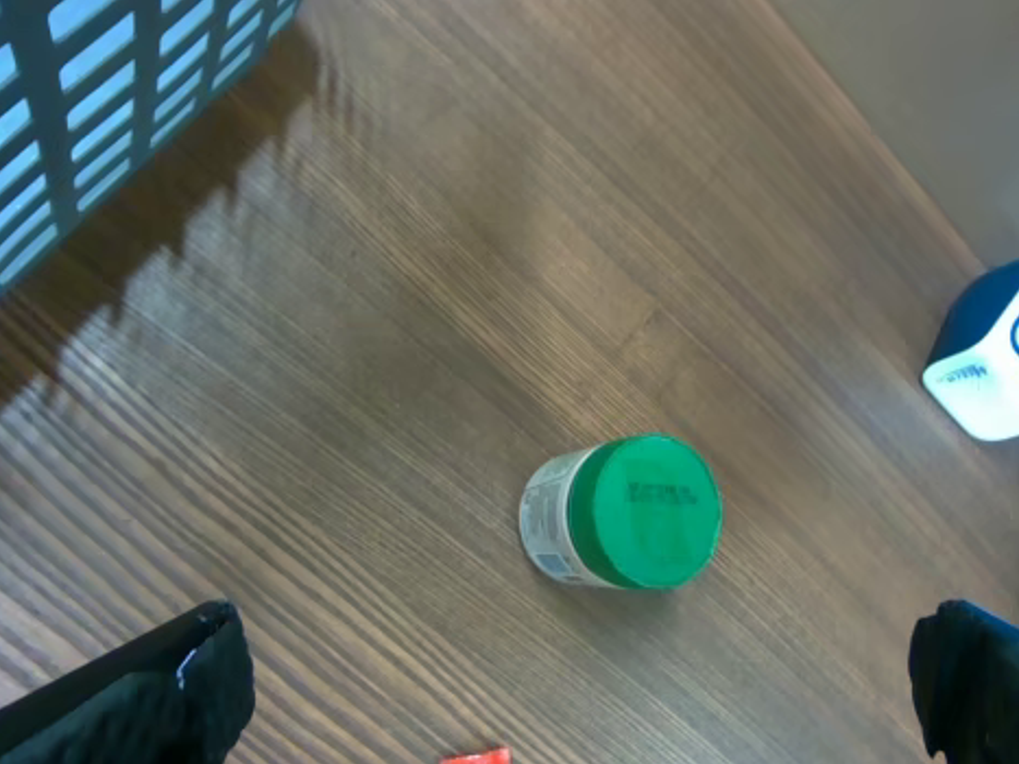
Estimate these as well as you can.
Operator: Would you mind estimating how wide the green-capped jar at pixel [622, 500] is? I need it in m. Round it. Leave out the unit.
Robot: 0.06
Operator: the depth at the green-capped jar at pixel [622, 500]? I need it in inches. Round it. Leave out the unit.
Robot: 12
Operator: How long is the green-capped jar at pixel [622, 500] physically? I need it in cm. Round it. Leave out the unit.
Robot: 10
